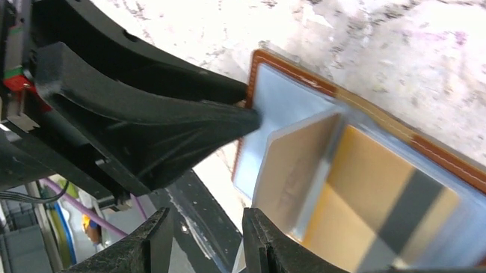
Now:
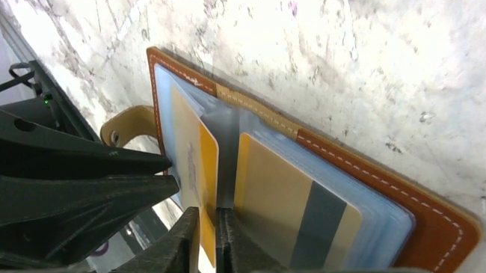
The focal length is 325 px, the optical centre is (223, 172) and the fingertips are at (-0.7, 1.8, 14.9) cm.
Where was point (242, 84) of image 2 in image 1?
[378, 99]
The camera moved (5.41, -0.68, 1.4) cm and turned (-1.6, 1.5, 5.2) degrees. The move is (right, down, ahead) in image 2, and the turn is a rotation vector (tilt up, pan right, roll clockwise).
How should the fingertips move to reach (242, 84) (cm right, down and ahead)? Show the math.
Match in image 1: (378, 99)
Lens distortion: small
With the camera's turn undone = (378, 99) rotated by (1.6, -1.5, -5.2) degrees = (361, 77)
Shift in x = 361 - 242 = 119 px
Pixels from centre = 361 - 223 = 138 px
Depth = (focal length * move right - pixels from centre * move ahead) / shift = (325 * 5.41 - 138 * 1.4) / 119 = (1758.25 - 193.2) / 119 = 1565.05 / 119 = 13.2 cm
Right of the camera = (x - centre x) * depth / focal length = (242 - 223) * 13.2 / 325 = 0.8 cm
Down from the camera = (y - centre y) * depth / focal length = (84 - 172) * 13.2 / 325 = -3.6 cm
From the fingertips = (right, down, depth) - fingertips = (0.8, -3.6, 13.2) - (-0.7, 1.8, 14.9) = (1.5, -5.4, -1.7) cm
Would the fingertips close on that exact spot? no
